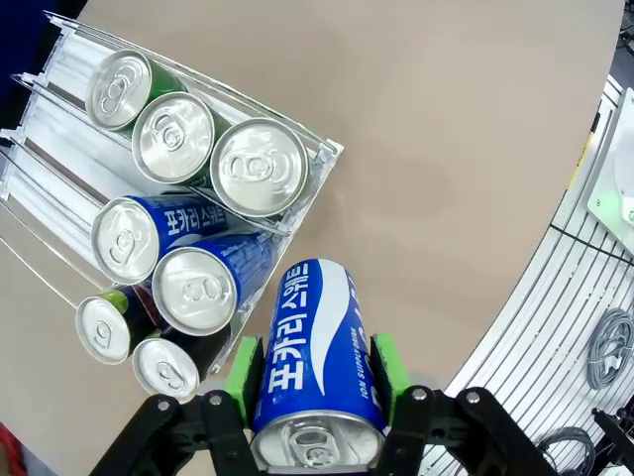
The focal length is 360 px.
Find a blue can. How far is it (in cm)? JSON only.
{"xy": [203, 280], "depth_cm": 19.0}
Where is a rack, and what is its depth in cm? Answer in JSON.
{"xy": [66, 166], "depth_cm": 32.3}
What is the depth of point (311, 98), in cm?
31.1
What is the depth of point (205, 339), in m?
0.246
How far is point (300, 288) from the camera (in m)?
0.176
